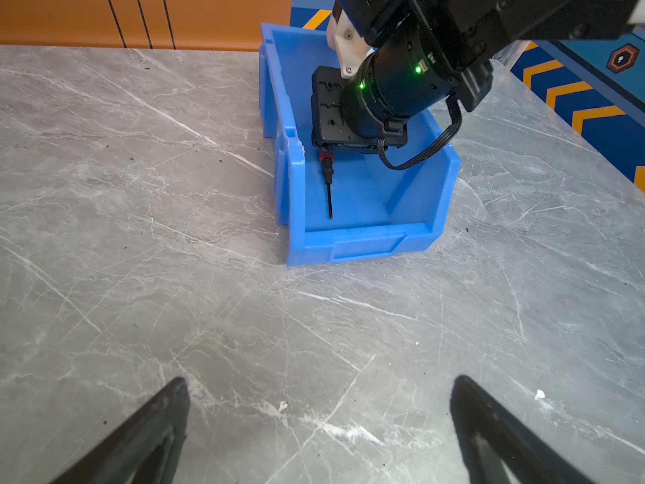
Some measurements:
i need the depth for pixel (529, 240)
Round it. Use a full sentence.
Pixel (529, 240) lies at roughly 37 cm from the camera.
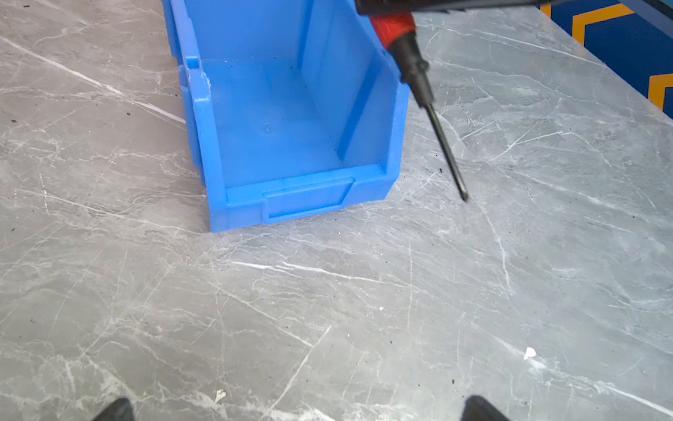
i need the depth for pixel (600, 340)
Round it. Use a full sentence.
Pixel (600, 340) lies at roughly 31 cm from the camera.
